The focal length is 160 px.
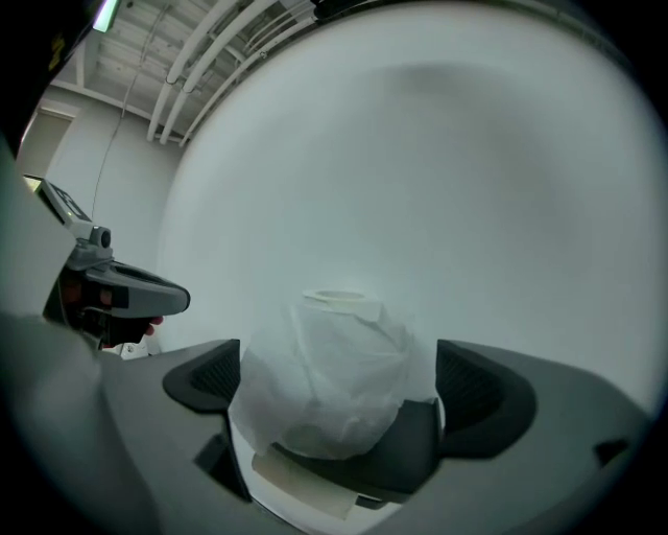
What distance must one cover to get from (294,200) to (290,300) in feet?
0.458

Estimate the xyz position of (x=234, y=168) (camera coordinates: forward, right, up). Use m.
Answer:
(0.316, -0.249, 0.241)

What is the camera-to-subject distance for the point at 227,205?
30.1cm

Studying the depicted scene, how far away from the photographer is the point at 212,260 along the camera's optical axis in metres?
0.300

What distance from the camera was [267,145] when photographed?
0.267 meters

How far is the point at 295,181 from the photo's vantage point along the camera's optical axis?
21.5 centimetres

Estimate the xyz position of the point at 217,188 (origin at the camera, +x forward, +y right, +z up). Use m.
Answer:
(0.341, -0.314, 0.208)

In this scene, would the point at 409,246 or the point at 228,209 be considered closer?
the point at 409,246

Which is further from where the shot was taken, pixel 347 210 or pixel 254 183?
pixel 254 183

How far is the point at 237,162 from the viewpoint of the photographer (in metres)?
0.315

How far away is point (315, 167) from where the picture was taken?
20.1cm

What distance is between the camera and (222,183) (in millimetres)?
332

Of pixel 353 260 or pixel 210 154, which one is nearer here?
pixel 353 260

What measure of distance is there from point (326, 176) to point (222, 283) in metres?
0.272

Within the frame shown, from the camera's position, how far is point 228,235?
0.923 feet

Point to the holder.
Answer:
(401, 460)

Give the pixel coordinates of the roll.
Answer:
(331, 373)

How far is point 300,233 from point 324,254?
1.87 inches

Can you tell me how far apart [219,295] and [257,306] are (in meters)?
0.122
